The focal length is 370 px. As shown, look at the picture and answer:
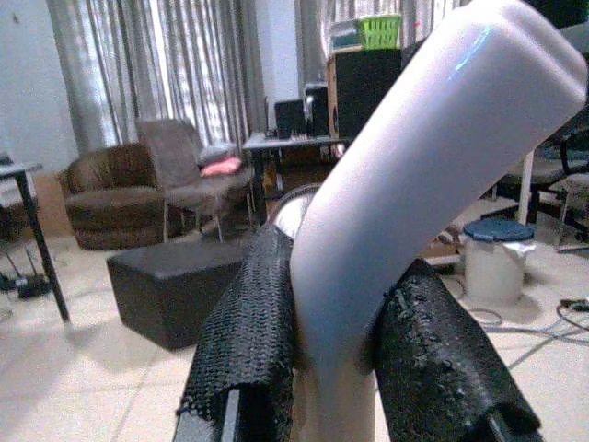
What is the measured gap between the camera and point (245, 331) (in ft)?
0.19

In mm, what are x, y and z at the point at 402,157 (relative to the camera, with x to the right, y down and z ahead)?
(19, -10, 64)

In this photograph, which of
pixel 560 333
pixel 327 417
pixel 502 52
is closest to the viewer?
pixel 502 52

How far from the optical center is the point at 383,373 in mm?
68

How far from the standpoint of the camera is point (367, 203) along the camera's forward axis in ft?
0.22

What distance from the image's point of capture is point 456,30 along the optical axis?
0.206ft

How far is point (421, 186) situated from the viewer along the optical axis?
64mm

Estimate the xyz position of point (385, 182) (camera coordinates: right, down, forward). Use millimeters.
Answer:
(16, -6, 65)

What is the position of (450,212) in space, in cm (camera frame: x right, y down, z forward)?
(2.8, -0.1, 6.7)

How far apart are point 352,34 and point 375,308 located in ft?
4.74

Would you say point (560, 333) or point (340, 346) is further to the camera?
point (560, 333)

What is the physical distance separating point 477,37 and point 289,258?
5.1cm

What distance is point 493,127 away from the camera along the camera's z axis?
0.203 ft

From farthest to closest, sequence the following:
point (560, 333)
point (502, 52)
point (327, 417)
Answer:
point (560, 333) → point (327, 417) → point (502, 52)

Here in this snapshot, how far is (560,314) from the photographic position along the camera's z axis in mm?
1279

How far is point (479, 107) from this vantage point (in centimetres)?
6.1

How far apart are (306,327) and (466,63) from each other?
0.178ft

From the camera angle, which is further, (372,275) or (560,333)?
(560,333)

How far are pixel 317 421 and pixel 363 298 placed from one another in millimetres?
35

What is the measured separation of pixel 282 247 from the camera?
0.08m

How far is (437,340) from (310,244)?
27mm

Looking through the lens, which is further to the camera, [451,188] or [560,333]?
[560,333]

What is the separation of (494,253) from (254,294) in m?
1.44
